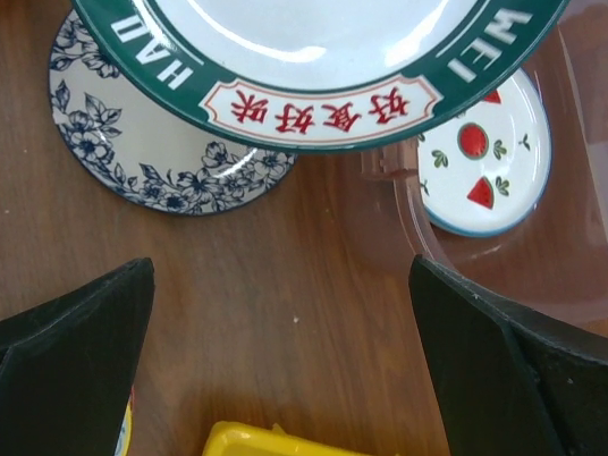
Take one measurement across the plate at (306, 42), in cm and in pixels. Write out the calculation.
True size ~ 15.7 cm
Opposite edges: (99, 43), (537, 43)
Size in the image = 537 - 99 = 438 px
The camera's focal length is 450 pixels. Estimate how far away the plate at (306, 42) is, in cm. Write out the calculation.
Depth = focal length * true size / size in the image = 450 * 15.7 / 438 = 16.1 cm
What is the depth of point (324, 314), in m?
0.411
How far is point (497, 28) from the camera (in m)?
0.163
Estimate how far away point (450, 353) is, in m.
0.113
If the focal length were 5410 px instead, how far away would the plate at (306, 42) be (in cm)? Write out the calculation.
Depth = focal length * true size / size in the image = 5410 * 15.7 / 438 = 193.9 cm
